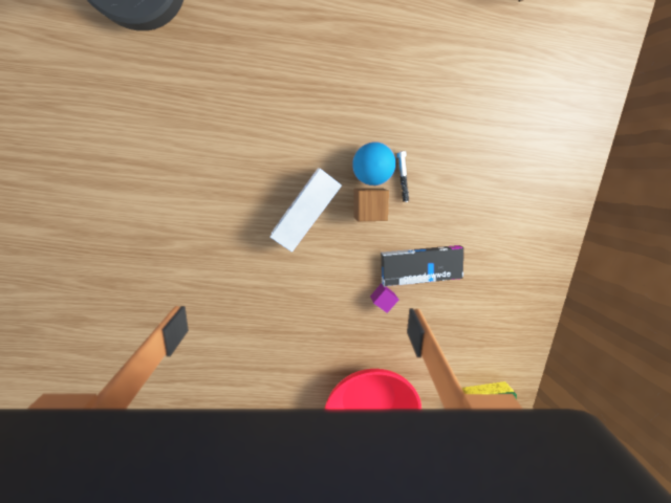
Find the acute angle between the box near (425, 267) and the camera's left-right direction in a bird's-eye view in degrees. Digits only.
4
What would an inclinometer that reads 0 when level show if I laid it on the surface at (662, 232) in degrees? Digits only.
90
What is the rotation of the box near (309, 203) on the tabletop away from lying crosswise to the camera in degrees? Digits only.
53
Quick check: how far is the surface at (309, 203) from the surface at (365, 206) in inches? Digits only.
2
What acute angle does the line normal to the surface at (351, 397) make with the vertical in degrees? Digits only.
0
